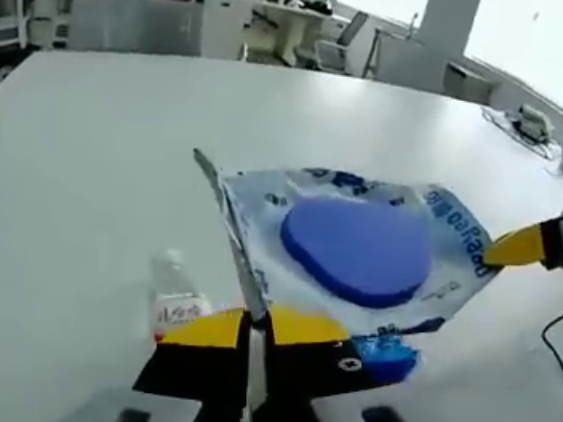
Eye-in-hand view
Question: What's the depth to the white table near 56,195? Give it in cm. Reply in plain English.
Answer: The estimated depth of the white table near 56,195 from the camera is 35.5 centimetres.

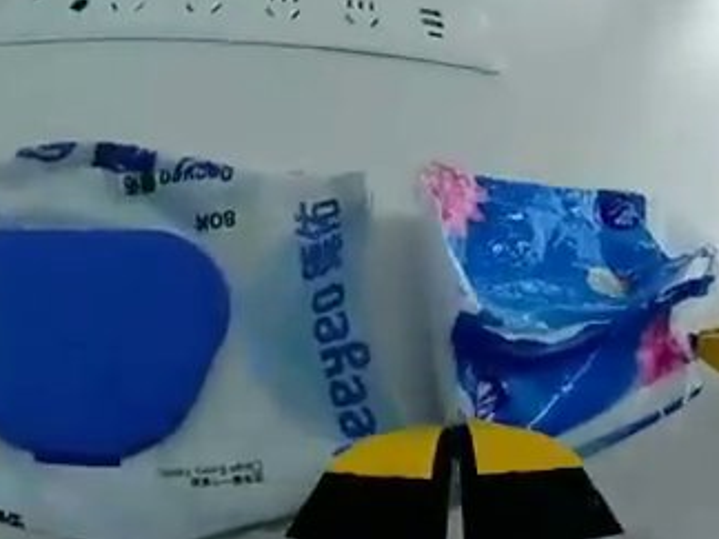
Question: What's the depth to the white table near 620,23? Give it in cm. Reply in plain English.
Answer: The estimated depth of the white table near 620,23 from the camera is 29.8 centimetres.

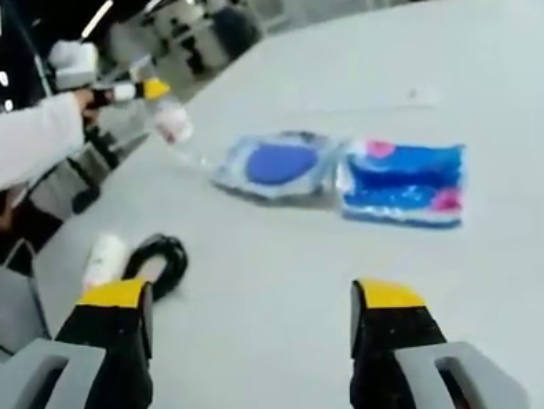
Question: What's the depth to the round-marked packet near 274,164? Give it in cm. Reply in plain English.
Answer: The estimated depth of the round-marked packet near 274,164 from the camera is 39.8 centimetres.

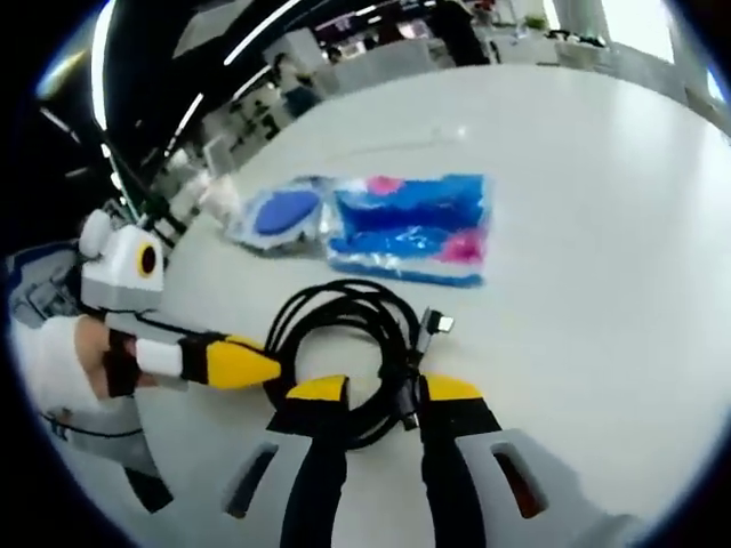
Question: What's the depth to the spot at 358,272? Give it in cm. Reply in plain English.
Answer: The estimated depth of the spot at 358,272 from the camera is 18.9 centimetres.

